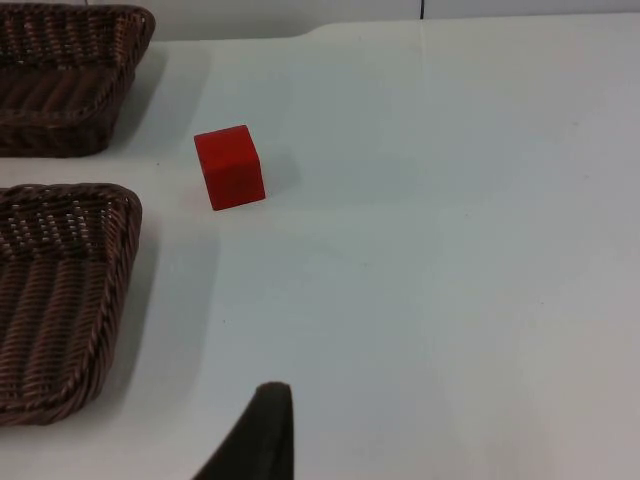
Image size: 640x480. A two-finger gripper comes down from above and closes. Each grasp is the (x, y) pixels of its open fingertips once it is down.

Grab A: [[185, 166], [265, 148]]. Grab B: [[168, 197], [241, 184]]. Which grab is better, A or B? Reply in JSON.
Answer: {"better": "A", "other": "finger_hits_object"}

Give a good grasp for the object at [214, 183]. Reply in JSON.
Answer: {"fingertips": [[192, 181], [269, 163]]}

